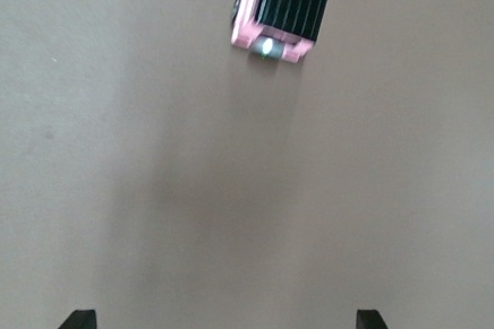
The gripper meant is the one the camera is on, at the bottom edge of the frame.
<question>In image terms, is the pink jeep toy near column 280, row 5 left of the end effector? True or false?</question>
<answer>False.</answer>
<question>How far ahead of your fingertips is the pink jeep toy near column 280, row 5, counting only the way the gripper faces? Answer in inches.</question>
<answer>About 5 inches.</answer>
